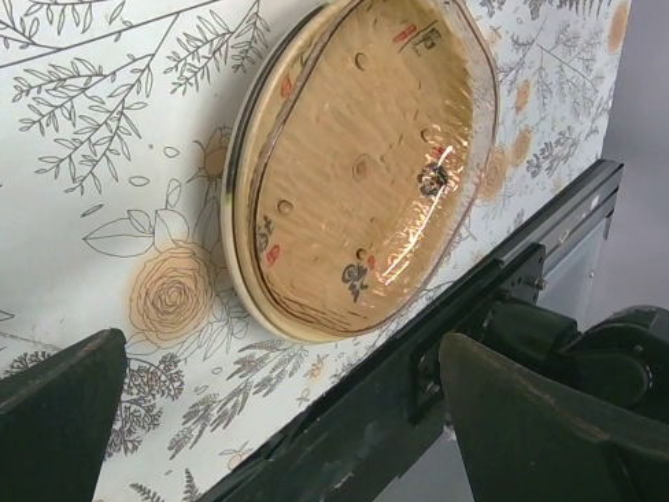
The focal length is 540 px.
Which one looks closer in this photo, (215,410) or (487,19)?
(215,410)

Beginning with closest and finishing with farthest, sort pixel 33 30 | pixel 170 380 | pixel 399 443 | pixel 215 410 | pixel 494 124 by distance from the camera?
1. pixel 33 30
2. pixel 170 380
3. pixel 215 410
4. pixel 494 124
5. pixel 399 443

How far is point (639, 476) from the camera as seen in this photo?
68 millimetres

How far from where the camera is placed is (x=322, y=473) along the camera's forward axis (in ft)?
1.075

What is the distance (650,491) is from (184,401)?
0.186 m

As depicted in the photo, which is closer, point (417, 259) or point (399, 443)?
point (417, 259)

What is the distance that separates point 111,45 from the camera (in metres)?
0.158

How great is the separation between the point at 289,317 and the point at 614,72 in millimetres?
448

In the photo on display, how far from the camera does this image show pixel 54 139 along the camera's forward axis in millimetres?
151

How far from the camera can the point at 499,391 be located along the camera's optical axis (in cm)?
11.1

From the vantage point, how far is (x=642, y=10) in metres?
0.531

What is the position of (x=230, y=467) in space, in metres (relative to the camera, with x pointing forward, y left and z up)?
(0.254, 0.051, -0.106)

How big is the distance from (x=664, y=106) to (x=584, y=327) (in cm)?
28.7

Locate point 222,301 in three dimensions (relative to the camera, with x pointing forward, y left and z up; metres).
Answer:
(0.221, 0.047, -0.021)

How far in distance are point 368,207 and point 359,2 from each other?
0.315 feet

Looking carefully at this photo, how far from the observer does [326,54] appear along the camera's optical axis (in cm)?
20.7

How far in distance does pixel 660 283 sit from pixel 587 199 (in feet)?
0.536

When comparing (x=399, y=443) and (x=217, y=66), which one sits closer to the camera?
(x=217, y=66)

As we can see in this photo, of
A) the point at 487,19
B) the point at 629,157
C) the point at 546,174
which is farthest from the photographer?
the point at 629,157

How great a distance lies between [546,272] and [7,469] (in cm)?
52.1

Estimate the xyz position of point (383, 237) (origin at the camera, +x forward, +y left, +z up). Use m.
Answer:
(0.274, -0.024, 0.006)

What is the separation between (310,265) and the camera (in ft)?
0.786

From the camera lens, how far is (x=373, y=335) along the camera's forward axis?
1.062ft
